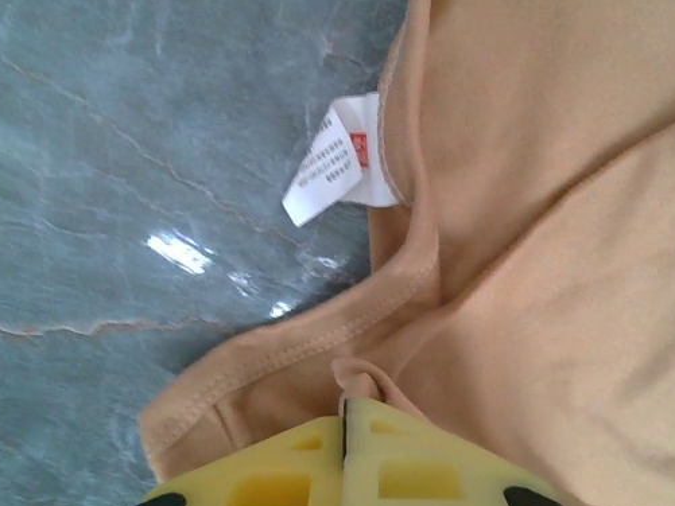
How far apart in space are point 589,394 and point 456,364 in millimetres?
40

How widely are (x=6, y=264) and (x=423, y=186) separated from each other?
12.0 cm

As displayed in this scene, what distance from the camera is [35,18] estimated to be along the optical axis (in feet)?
0.42

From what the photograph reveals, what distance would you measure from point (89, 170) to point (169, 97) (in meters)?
0.03

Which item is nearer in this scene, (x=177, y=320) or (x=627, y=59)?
(x=627, y=59)

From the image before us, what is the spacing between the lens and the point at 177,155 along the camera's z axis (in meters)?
0.14

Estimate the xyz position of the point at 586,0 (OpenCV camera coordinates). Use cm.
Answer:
(5.8, -5.8, 11.9)

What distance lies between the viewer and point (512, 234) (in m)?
0.14

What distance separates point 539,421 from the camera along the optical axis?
0.500 ft

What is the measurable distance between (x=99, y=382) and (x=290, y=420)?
64 mm

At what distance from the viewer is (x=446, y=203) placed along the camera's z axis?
135 millimetres

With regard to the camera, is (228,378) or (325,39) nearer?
(325,39)

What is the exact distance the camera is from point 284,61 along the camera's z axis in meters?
0.13

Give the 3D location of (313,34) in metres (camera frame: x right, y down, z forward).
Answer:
(-0.006, -0.052, 0.124)

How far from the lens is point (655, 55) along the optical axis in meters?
0.12

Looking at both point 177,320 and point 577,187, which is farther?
point 177,320

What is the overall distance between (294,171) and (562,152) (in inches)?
2.65

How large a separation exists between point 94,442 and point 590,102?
0.578 feet

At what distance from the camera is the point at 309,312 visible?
14.4 cm

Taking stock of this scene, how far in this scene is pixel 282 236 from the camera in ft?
0.47

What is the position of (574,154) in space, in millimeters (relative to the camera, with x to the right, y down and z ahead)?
(59, -25, 131)
